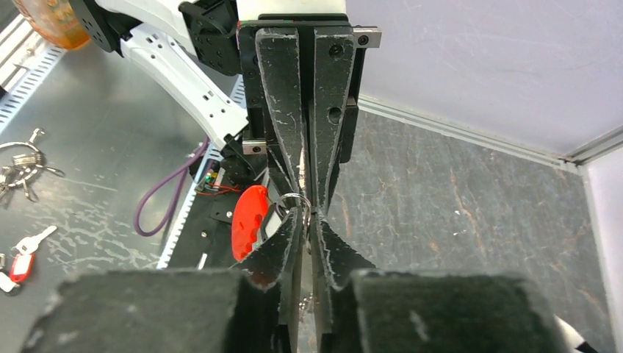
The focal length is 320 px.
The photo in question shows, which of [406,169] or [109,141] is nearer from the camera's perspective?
[109,141]

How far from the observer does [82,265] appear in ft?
1.57

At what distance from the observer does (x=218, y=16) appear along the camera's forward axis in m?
0.28

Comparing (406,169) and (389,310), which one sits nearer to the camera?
(389,310)

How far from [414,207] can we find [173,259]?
45.0 cm

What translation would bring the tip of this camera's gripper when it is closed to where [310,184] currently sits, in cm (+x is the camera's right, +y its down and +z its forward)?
(0.2, -1.3, 2.3)

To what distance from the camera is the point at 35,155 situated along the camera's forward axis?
53.0 centimetres

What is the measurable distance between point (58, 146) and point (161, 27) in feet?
1.20

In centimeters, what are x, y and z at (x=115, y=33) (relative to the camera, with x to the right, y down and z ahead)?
(-25.2, -18.7, 40.8)

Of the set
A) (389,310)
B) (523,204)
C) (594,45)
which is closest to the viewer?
(389,310)

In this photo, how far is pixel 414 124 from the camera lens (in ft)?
2.40

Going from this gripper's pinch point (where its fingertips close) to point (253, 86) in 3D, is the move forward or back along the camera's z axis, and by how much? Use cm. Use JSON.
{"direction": "forward", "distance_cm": 3.3}

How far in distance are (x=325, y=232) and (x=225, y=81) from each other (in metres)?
0.61

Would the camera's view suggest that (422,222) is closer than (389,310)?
No

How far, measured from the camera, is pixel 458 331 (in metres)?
0.03

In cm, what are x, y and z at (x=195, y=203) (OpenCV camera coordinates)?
(-19.9, 4.4, 54.8)

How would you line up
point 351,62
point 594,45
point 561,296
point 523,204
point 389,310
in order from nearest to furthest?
1. point 389,310
2. point 351,62
3. point 594,45
4. point 561,296
5. point 523,204

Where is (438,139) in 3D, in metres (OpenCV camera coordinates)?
(0.289, -0.086, 0.710)

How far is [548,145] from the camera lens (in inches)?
31.02

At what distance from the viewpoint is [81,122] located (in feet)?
1.88

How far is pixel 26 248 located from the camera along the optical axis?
0.47 metres

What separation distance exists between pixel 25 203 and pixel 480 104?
0.90 meters

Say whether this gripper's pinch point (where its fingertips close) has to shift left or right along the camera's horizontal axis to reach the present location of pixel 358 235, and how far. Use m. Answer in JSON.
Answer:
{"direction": "right", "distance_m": 0.090}

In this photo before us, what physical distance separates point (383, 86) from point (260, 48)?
632 mm

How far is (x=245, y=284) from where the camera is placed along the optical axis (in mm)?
41

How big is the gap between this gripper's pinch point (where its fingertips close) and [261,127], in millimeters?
92

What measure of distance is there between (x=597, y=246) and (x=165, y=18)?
0.89 meters
